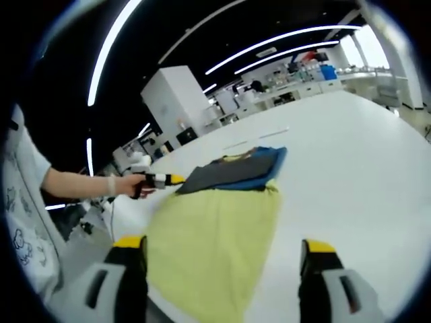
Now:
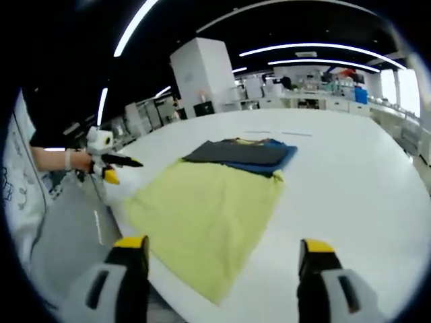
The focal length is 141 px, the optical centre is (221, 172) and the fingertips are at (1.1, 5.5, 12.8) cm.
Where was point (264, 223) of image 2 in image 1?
[266, 243]
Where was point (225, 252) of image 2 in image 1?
[230, 284]
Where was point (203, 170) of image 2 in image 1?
[196, 200]
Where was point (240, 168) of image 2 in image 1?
[231, 188]
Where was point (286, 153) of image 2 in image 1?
[276, 158]
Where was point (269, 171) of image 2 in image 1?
[262, 184]
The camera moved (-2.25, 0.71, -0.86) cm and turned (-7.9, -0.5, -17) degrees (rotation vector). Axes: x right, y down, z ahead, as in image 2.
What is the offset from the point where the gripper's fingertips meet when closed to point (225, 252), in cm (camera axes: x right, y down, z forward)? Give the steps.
Match in image 1: (230, 284)
Lens distortion: too large to triangulate
Estimated depth: about 17.0 cm
Right of the camera: about 0.5 cm
Down from the camera: about 10.9 cm
Offset = (right, down, depth) - fingertips = (0.5, 10.9, 17.0) - (1.1, 5.5, 12.8) = (-0.6, 5.4, 4.2) cm
Between the fingers? no
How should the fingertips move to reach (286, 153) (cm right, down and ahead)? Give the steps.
Match in image 1: (276, 158)
Lens distortion: small
With the camera's turn undone = (276, 158) rotated by (7.9, 0.5, 17) degrees = (283, 156)
Parallax in x = 283 - 286 = -3 px, too small to triangulate
Estimated depth: about 32.5 cm
Right of the camera: about 16.1 cm
Down from the camera: about -4.7 cm
Offset = (right, down, depth) - fingertips = (16.1, -4.7, 32.5) - (1.1, 5.5, 12.8) = (15.0, -10.2, 19.7) cm
Between the fingers? no
